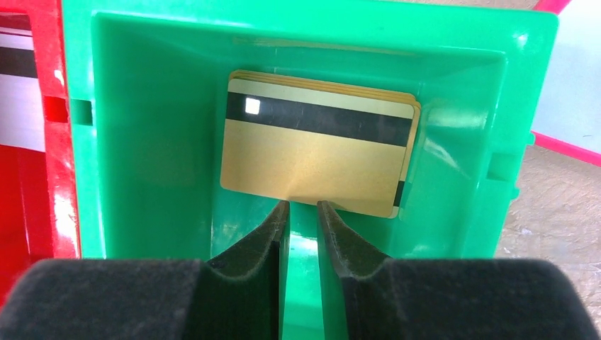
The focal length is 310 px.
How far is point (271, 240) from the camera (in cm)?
9.4
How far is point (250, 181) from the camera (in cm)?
15.5
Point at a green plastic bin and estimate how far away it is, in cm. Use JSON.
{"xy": [155, 51], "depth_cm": 9.7}
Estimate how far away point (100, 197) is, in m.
0.09
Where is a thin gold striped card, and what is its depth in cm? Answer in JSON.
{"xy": [319, 134], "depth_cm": 14.4}
